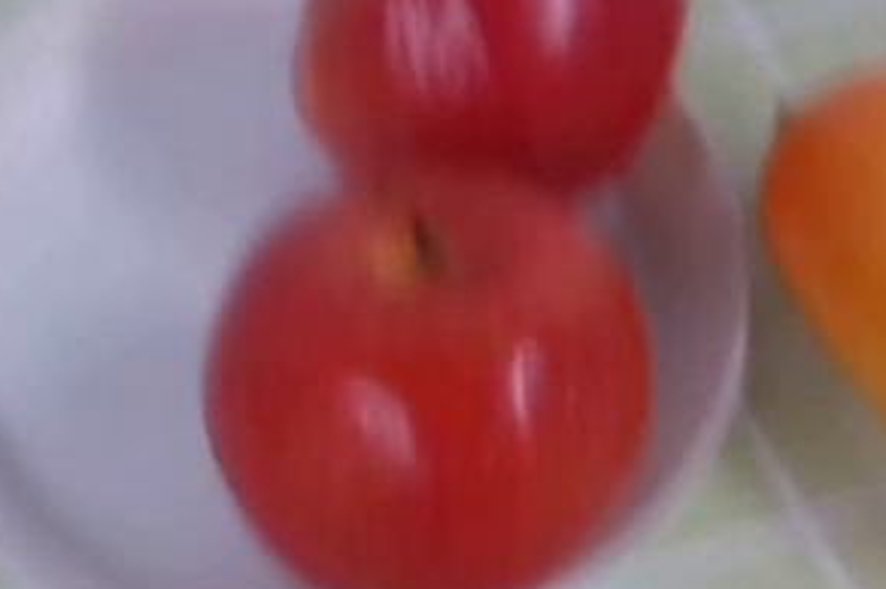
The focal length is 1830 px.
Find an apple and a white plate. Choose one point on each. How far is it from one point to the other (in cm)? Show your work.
Apple: pixel (426, 377), depth ≈ 30.9 cm
White plate: pixel (77, 189), depth ≈ 42.1 cm
Offset in the image plane ≈ 8.5 cm
Depth offset = 42.1 − 30.9 = 11.2 cm
Distance = √(offset in the image plane² + depth offset²) = √(8.5² + 11.2²) = 14.1 cm
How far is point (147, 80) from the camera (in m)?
0.43
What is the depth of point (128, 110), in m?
0.43
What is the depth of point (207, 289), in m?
0.41
